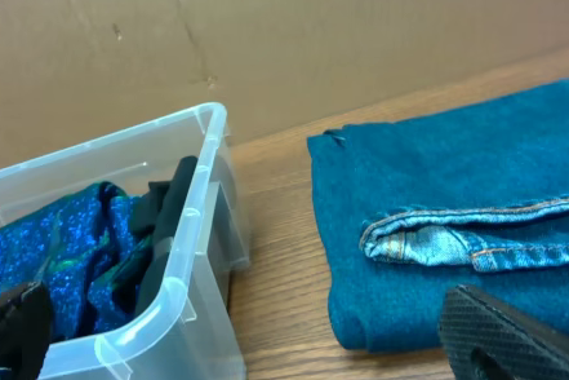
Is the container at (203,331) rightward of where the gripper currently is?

No

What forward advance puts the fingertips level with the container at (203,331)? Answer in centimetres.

9.5 centimetres

